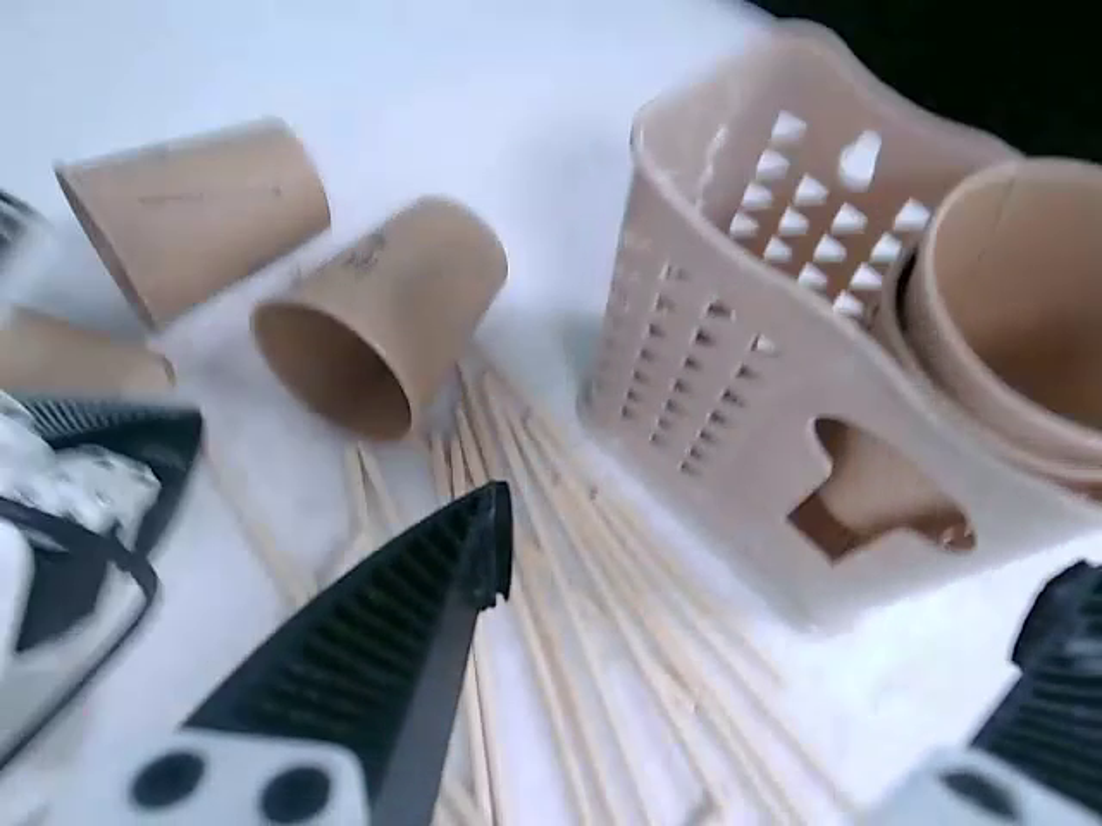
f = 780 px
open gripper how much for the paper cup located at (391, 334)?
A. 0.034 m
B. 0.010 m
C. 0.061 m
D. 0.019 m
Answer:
C. 0.061 m
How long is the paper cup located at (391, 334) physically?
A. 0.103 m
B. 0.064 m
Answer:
A. 0.103 m
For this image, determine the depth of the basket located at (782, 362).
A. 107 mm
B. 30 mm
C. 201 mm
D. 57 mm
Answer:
C. 201 mm
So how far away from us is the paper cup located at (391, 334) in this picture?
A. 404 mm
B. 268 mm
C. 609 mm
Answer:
B. 268 mm
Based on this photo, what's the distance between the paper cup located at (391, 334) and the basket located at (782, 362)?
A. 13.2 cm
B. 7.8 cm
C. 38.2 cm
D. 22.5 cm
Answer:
A. 13.2 cm
